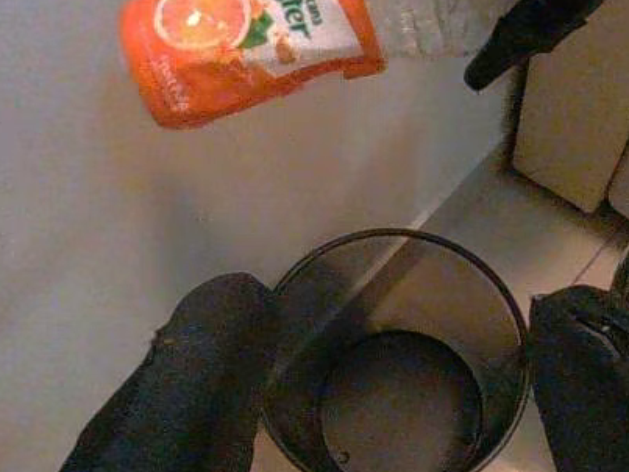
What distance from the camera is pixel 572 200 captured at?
0.853m

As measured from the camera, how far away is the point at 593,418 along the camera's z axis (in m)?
0.076

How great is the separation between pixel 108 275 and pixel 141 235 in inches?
1.34

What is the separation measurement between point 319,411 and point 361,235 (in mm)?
236

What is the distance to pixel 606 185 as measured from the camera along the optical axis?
2.654 feet

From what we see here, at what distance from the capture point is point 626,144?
2.383ft

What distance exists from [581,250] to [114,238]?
63.1 cm

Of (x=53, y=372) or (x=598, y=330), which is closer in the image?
(x=598, y=330)

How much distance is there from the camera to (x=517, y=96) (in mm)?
835

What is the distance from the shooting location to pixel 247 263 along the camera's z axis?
0.563 meters

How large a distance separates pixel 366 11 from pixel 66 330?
289 millimetres

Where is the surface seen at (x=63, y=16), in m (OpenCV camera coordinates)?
(-0.116, -0.101, 0.303)

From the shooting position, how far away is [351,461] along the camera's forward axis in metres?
0.740

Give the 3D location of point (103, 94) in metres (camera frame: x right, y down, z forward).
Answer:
(-0.111, -0.074, 0.343)

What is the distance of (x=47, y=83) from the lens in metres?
0.316

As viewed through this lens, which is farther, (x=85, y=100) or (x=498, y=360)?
(x=498, y=360)

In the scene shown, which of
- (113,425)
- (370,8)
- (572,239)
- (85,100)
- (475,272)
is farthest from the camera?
(572,239)

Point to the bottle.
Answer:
(253, 32)
